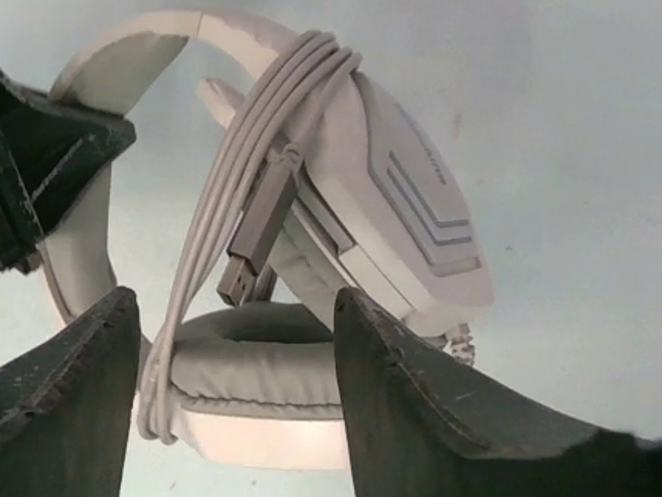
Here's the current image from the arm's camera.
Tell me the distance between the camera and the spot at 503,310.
About 16.0 inches
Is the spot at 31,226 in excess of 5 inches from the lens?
Yes
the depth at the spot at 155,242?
About 17.8 inches
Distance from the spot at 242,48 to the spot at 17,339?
About 12.9 inches
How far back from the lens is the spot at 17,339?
About 18.0 inches
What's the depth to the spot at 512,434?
About 3.0 inches
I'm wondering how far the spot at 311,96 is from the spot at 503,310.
About 8.9 inches
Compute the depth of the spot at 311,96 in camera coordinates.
About 8.9 inches
